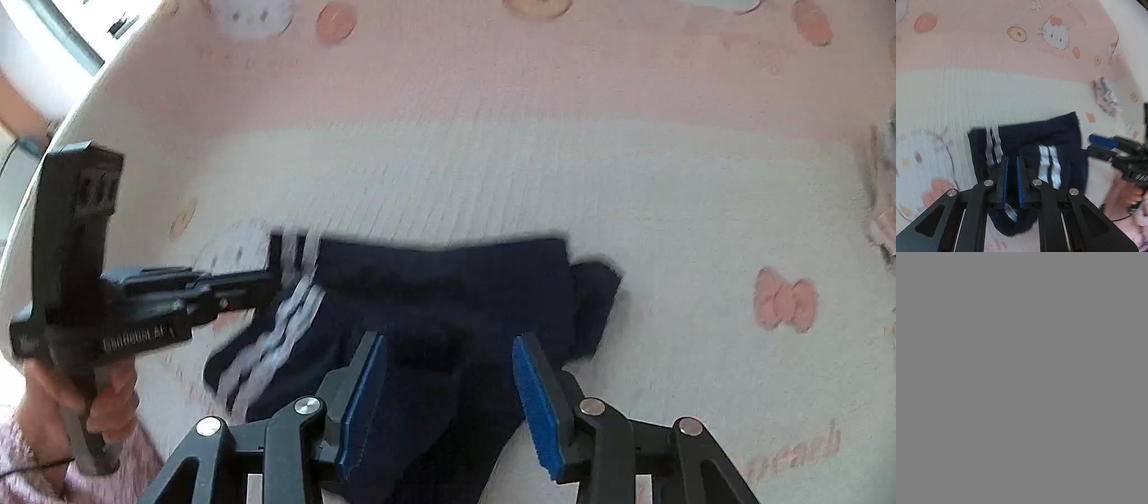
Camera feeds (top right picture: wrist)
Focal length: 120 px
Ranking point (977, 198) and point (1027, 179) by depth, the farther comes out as point (1027, 179).
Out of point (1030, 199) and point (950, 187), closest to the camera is point (1030, 199).
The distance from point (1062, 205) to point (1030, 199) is 0.02 metres.
